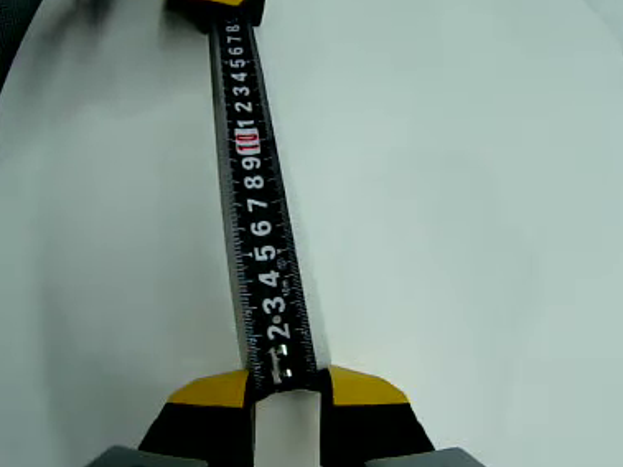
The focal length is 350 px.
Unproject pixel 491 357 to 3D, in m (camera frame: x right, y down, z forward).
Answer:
(0.081, 0.057, 0.135)

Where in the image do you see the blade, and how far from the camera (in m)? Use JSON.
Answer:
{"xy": [254, 192], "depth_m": 0.126}

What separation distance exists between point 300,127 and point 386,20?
9.7cm

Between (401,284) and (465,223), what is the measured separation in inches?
1.68

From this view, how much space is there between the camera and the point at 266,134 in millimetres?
135

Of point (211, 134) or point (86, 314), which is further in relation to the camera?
point (211, 134)

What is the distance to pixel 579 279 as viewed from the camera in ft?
0.480

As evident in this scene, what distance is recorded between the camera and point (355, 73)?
16.9 cm

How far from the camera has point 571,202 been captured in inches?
6.18

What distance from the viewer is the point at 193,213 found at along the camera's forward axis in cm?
14.4

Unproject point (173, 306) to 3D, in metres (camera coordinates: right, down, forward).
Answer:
(-0.056, 0.031, 0.134)

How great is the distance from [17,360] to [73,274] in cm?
5.9

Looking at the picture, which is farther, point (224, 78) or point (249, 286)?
point (224, 78)

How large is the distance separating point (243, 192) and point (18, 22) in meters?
0.299

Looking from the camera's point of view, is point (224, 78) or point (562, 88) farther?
point (562, 88)

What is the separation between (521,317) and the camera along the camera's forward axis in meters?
0.140

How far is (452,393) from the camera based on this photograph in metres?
0.131

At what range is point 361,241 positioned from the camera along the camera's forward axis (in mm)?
146
